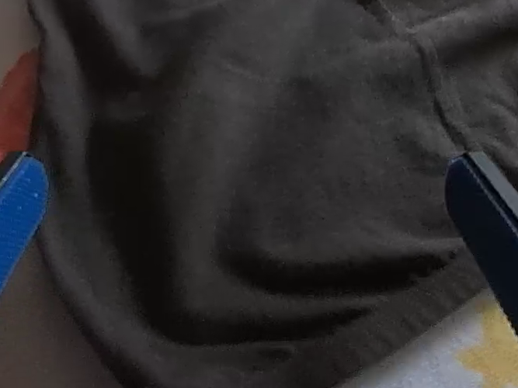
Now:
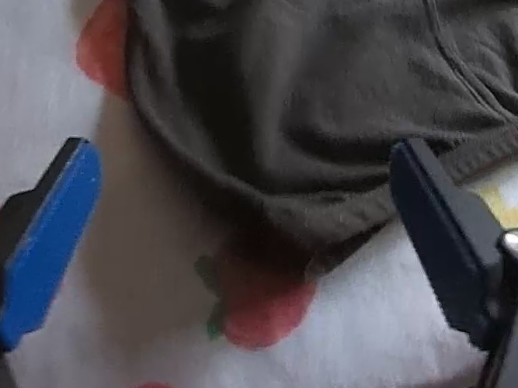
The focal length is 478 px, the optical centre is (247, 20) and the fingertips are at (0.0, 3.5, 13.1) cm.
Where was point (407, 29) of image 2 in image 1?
[396, 91]
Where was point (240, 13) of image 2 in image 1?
[168, 89]
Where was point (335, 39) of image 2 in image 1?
[299, 114]
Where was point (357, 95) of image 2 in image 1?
[322, 195]
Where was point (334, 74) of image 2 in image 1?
[292, 166]
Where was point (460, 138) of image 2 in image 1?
[455, 247]
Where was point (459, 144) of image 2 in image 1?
[453, 258]
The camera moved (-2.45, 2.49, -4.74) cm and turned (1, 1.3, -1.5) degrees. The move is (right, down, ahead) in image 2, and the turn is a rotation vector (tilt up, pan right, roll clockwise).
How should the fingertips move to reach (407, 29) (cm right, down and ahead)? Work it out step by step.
Same point in image 1: (396, 91)
Lens distortion: small
Without the rotation = (396, 91) rotated by (-1, -1.3, 1.5) degrees = (383, 103)
Parallax in y = 103 - 29 = 74 px
Pixels from centre = 103 - 20 = 83 px
Depth = (focal length * move down - pixels from centre * move ahead) / parallax = (478 * 2.49 - 83 * (-4.74)) / 74 = (1190.22 - (-393.42)) / 74 = 1583.64 / 74 = 21.4 cm
Right of the camera ≈ 7.5 cm
Down from the camera ≈ 0.4 cm
Offset = (right, down, depth) - fingertips = (7.5, 0.4, 21.4) - (0.0, 3.5, 13.1) = (7.5, -3.1, 8.3) cm
Is that point where the fingertips would close? no
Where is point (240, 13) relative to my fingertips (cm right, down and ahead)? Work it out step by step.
Same point in image 1: (168, 89)
Lens distortion: small
Without the rotation = (168, 89) rotated by (-1, -1.3, 1.5) degrees = (155, 96)
Parallax in x = 155 - 240 = -85 px
Pixels from centre = 155 - 247 = -92 px
Depth = (focal length * move right - pixels from centre * move ahead) / parallax = (478 * (-2.45) - (-92) * (-4.74)) / (-85) = (-1171.1 - 436.08) / (-85) = -1607.18 / (-85) = 18.9 cm
Right of the camera = (x - centre x) * depth / focal length = (240 - 247) * 18.9 / 478 = -0.3 cm
Down from the camera = (y - centre y) * depth / focal length = (13 - 20) * 18.9 / 478 = -0.3 cm
Offset = (right, down, depth) - fingertips = (-0.3, -0.3, 18.9) - (0.0, 3.5, 13.1) = (-0.3, -3.8, 5.8) cm
Is that point where the fingertips would close? no
